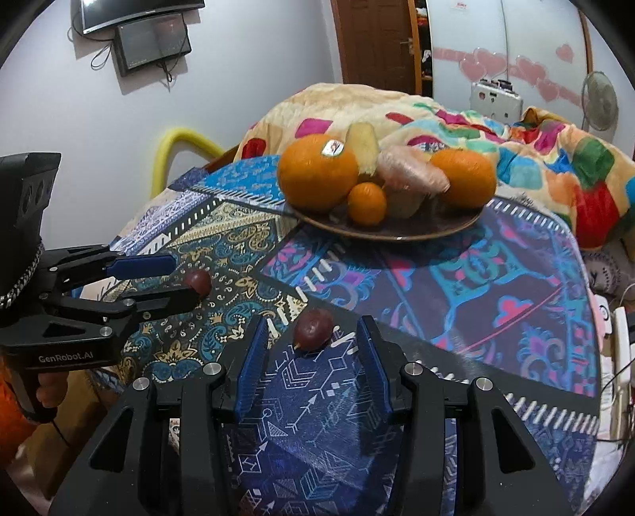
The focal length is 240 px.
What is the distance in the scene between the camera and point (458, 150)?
6.31 inches

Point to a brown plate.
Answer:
[397,235]

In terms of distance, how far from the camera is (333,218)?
19.6 centimetres

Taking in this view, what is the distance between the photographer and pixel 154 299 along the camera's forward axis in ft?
0.409

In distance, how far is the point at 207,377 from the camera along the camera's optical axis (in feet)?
0.224

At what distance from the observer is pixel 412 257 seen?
16.8cm

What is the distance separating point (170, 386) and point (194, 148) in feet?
4.728

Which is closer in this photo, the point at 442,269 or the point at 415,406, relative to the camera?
the point at 415,406

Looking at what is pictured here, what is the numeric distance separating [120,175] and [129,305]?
1180mm

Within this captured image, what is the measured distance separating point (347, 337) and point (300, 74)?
233.5cm

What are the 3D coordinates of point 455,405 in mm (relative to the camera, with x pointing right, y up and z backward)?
(49, -48, -62)

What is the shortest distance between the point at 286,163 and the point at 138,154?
3.882 ft

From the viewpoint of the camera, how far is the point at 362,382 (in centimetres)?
11.1

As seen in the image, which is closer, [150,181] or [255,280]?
[255,280]

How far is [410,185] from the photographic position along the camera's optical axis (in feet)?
0.498

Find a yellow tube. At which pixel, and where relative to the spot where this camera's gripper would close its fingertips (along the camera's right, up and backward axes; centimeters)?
(176, 135), offset (-69.5, 70.1, -88.1)

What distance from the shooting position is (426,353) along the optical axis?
0.382 feet

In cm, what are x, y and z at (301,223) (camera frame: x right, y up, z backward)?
(-0.8, 3.6, -21.9)

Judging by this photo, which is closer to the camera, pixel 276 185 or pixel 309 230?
pixel 309 230
